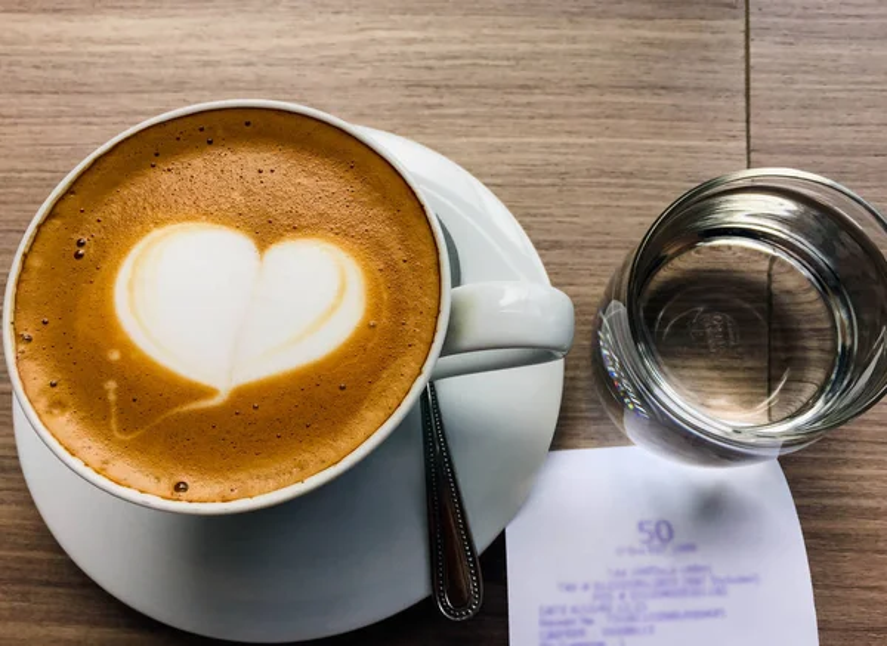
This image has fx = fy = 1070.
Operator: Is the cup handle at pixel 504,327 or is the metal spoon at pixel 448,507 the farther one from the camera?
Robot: The metal spoon.
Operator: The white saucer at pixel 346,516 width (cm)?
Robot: 13.5 cm.
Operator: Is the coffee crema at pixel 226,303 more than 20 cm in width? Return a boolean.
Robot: False
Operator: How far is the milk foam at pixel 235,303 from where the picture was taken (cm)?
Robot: 24.7 cm.
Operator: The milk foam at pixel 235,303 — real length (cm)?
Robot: 5.7 cm.
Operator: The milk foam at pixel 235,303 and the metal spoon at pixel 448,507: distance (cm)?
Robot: 7.6 cm.
